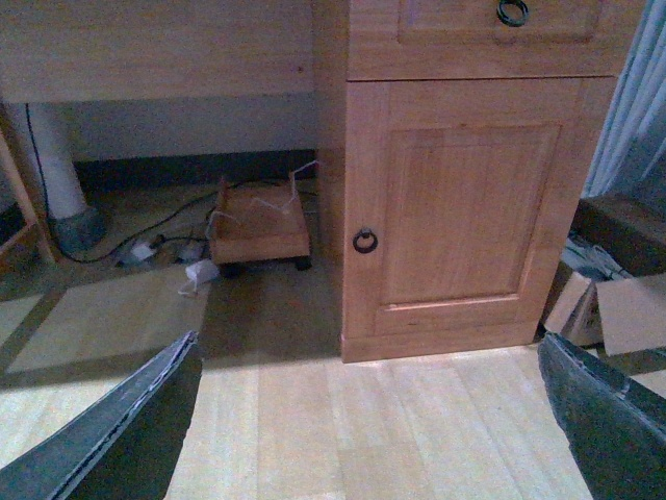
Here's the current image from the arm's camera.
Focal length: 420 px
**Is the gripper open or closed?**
The gripper is open.

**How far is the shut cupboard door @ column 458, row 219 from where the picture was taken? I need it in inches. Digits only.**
27.5

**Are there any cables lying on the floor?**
Yes, there are cables lying on the floor.

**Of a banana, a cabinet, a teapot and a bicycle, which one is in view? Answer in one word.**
Cabinet

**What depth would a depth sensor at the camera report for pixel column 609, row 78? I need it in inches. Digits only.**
23.5

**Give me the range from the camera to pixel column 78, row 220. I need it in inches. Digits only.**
49.2

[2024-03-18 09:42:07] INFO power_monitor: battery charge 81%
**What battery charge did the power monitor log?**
The power monitor logged a battery charge of 81%.

